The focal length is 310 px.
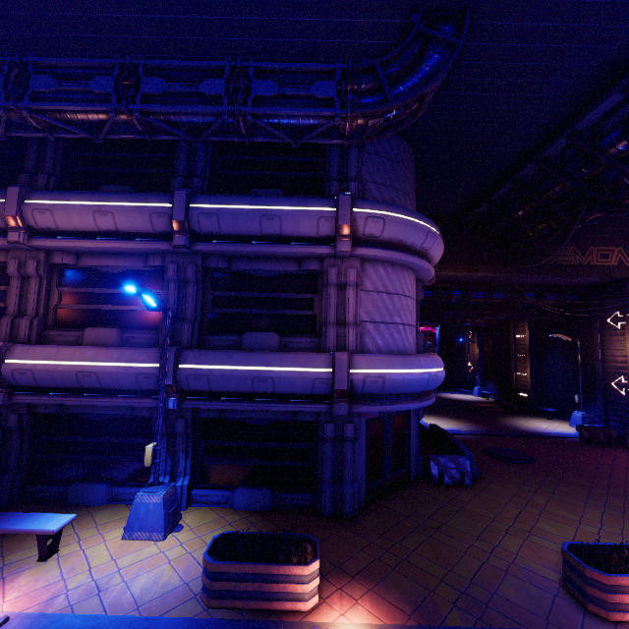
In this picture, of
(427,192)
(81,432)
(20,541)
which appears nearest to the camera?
(20,541)

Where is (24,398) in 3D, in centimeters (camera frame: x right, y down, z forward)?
(-838, 242, 907)

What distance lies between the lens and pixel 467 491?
35.8 ft

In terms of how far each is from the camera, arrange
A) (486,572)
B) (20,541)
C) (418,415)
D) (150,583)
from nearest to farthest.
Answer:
(150,583), (486,572), (20,541), (418,415)

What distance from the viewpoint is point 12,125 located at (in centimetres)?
1075

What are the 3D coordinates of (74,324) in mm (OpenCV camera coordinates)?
(-7826, 336, 10242)

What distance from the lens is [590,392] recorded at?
844 inches

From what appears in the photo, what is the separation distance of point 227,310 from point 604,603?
35.3 ft

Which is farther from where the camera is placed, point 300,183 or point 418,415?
point 418,415

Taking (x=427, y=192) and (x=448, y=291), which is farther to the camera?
(x=448, y=291)

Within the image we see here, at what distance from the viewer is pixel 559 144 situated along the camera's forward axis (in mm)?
11281

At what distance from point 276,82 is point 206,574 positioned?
10.4 metres

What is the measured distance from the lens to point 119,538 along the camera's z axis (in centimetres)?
783

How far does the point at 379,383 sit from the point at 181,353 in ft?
18.8

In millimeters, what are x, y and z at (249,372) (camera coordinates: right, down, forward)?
(-1823, 1631, 8773)

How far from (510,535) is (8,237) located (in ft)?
54.1

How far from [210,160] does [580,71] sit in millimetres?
11110

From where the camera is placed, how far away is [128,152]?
35.5 feet

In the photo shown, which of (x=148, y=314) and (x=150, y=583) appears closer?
(x=150, y=583)

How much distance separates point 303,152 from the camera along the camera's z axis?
35.4ft

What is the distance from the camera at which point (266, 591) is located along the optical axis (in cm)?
577

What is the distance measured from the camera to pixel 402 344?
10.6 m

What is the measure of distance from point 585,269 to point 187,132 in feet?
69.8
